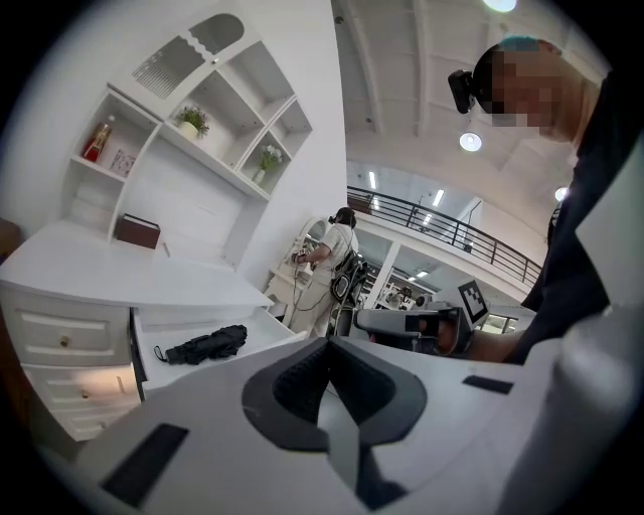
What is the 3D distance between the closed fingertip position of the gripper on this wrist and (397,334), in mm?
91

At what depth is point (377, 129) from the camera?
4.308m

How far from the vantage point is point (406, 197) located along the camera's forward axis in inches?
197.78

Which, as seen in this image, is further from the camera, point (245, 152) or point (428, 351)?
point (245, 152)

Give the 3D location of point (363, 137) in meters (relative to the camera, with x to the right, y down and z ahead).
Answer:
(1.474, -4.588, 4.749)

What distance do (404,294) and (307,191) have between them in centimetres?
363.4

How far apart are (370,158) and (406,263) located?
396.0 centimetres

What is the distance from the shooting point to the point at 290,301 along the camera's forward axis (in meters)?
1.432

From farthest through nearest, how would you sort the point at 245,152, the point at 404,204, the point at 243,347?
the point at 404,204 > the point at 245,152 > the point at 243,347

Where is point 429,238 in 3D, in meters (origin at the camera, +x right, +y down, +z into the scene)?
(2.835, -0.534, 3.639)

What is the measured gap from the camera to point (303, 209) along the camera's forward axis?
1.633m

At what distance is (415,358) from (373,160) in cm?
621.7

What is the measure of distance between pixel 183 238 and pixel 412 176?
20.887 feet

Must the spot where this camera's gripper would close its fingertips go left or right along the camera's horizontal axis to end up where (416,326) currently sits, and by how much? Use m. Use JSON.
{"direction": "right", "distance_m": 0.098}

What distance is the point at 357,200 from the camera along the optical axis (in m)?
4.924

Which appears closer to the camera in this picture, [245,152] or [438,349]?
[438,349]

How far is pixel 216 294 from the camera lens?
0.535m

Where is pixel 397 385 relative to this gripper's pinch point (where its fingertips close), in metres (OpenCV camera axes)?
(0.023, 0.001, -0.060)

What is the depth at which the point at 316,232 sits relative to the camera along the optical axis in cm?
204.9

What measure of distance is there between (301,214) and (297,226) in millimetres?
141

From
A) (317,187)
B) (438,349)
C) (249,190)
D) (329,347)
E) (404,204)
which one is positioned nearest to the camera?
(329,347)

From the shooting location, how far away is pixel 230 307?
1.752ft

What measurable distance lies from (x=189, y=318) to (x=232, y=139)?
1.010 m

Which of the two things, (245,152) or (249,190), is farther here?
(249,190)

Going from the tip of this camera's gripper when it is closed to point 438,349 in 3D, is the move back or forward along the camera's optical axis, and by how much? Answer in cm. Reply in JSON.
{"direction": "forward", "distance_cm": 4.0}

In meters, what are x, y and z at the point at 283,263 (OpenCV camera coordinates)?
(-0.464, 0.051, 1.666)

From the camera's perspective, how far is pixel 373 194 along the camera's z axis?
4.764 meters
